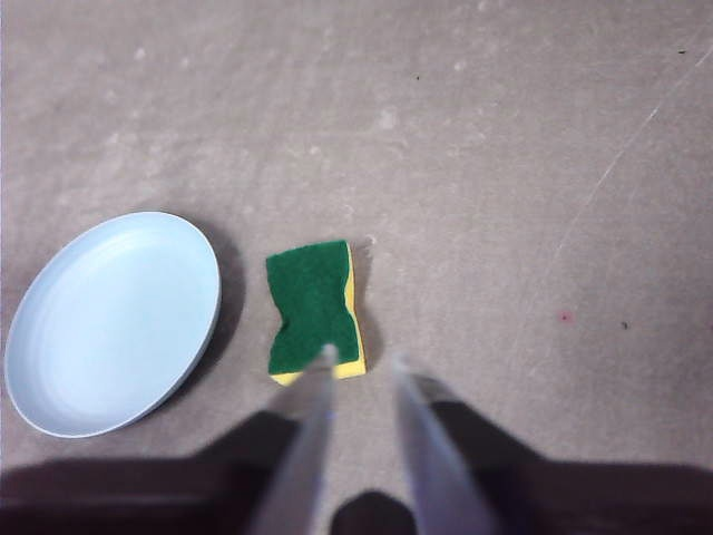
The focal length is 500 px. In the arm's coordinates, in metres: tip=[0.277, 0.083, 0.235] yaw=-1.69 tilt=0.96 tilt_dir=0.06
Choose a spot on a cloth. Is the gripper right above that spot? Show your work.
Cloth: at (314, 310)
Spot straight below the gripper: (444, 494)
Error right in the image ≈ -0.082 m
Error up in the image ≈ 0.119 m
Image right, in the arm's axes = (cos(yaw), sin(yaw)) = (cos(-1.69), sin(-1.69)) = (-0.119, -0.993)
Image up, in the arm's axes = (-sin(yaw), cos(yaw)) = (0.993, -0.119)
Move = error right × image right + error up × image up = -0.082 × (-0.119, -0.993) + 0.119 × (0.993, -0.119) = (0.128, 0.067) m
Target = tip + move = (0.277, 0.083) + (0.128, 0.067) = (0.405, 0.150) m
Distance to move = √(0.128² + 0.067²) = 0.144 m
Lined up (within 0.02 m)? 0.144 ≥ 0.02, so no
